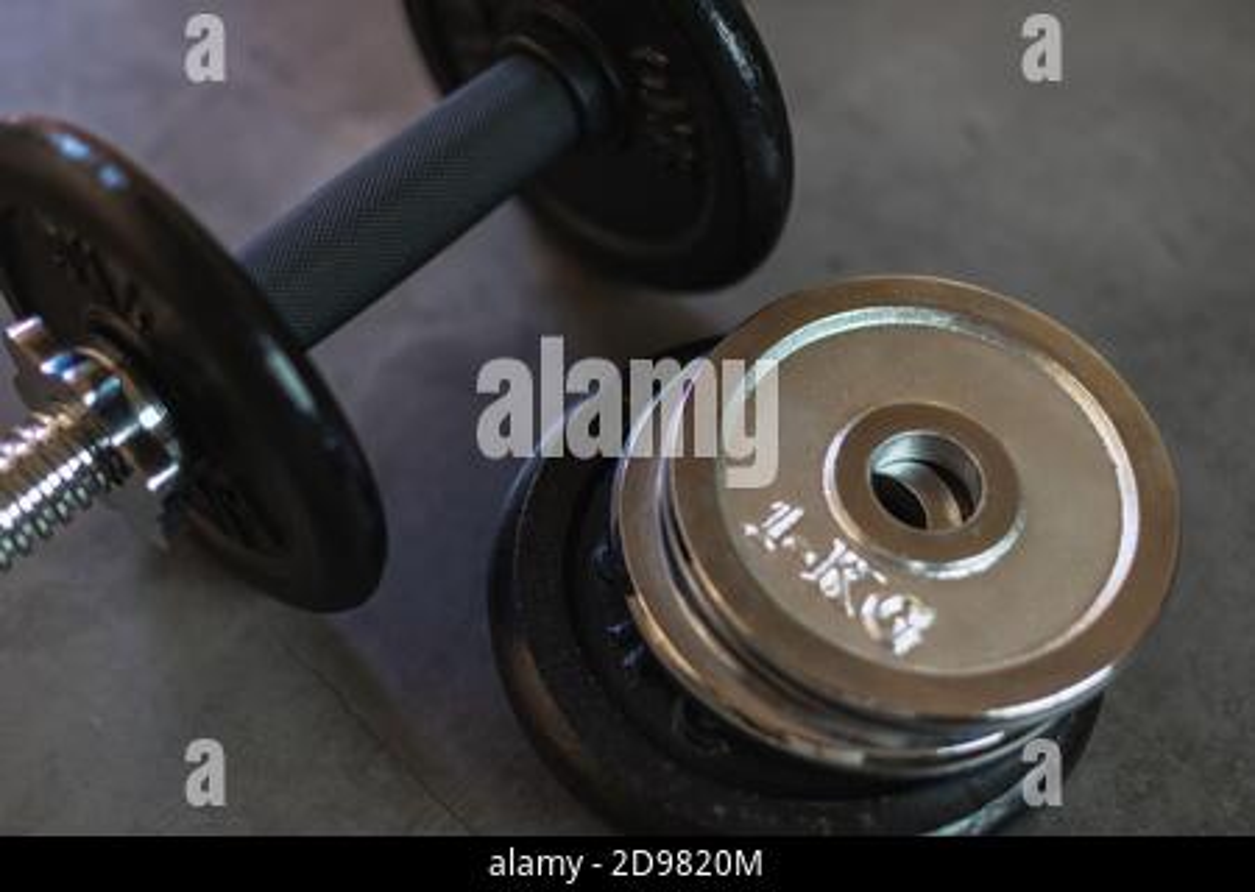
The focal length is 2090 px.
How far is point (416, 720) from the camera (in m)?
0.560
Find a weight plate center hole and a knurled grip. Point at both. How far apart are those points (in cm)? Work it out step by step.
Weight plate center hole: at (927, 480), depth ≈ 53.2 cm
Knurled grip: at (411, 196), depth ≈ 54.2 cm
Offset across the image ≈ 15.1 cm
Depth offset = 54.2 - 53.2 = 1.0 cm
Distance = √(offset across the image² + depth offset²) = √(15.1² + 1.0²) = 15.1 cm
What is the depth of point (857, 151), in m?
0.679
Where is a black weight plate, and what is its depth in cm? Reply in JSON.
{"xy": [659, 720], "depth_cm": 52.2}
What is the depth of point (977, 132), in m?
0.684
